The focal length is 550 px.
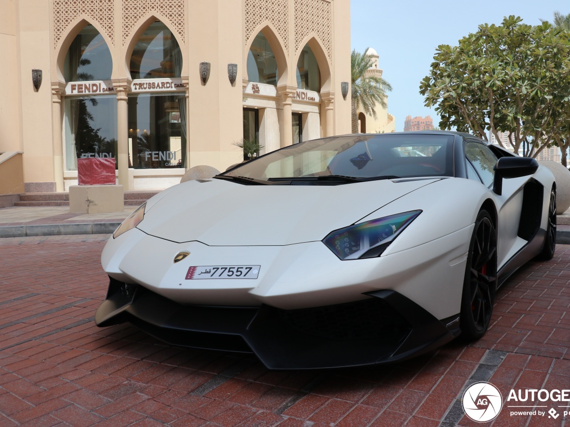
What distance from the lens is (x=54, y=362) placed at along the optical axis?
267cm

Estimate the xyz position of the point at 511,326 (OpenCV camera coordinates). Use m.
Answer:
(1.28, 0.64, 3.07)

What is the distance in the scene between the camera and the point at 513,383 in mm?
2253

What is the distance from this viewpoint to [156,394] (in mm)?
2251

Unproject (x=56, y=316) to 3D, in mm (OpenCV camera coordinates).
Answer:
(-1460, 661, 3534)

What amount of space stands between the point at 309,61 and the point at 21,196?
1196 cm

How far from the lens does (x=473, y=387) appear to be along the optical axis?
222 cm

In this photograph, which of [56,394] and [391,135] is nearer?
[56,394]

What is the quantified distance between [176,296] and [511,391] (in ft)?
4.61

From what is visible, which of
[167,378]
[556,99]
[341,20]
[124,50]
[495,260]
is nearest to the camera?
[167,378]

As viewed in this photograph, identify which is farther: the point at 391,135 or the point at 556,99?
the point at 556,99

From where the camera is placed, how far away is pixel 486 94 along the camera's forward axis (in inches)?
643

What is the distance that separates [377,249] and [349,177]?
840 millimetres

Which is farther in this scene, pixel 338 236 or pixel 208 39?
pixel 208 39

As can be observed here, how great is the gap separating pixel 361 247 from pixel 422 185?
62cm

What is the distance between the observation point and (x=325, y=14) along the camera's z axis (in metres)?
21.4

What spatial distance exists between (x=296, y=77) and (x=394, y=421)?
64.4 ft

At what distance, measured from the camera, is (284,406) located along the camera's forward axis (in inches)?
82.9

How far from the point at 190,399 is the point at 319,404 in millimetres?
518

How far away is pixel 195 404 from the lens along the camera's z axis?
7.04 ft

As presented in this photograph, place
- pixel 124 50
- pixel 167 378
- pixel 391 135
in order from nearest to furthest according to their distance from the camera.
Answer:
pixel 167 378
pixel 391 135
pixel 124 50

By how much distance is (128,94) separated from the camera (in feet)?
62.1

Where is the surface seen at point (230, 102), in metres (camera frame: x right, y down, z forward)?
(-1.83, -3.72, 18.39)
